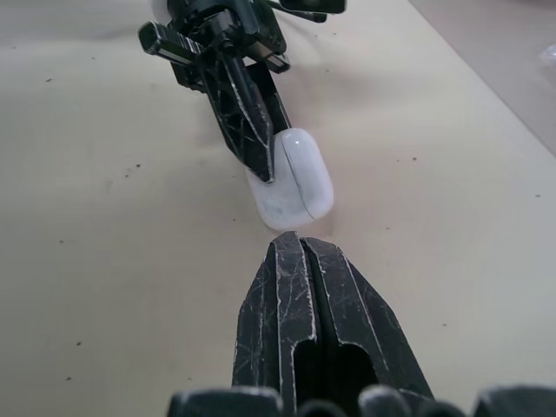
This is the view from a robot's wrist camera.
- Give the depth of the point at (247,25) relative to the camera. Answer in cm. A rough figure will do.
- ~17 cm.
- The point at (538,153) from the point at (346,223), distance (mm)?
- ~153 mm.
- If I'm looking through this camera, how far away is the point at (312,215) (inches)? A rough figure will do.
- ~7 in.
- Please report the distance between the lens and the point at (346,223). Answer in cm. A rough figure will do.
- ~20 cm.
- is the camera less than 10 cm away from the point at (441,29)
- No.
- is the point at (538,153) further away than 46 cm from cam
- No.
